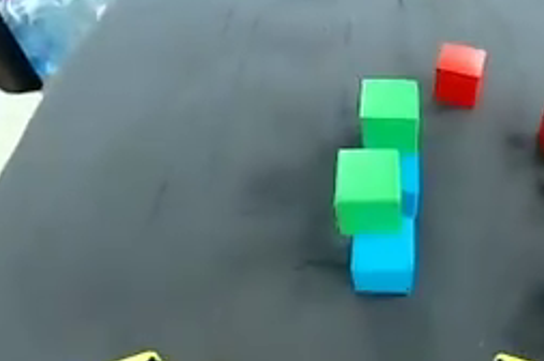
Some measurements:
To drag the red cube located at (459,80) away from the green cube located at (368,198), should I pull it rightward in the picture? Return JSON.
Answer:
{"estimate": "yes"}
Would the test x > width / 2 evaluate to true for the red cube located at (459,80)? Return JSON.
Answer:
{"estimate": "yes"}
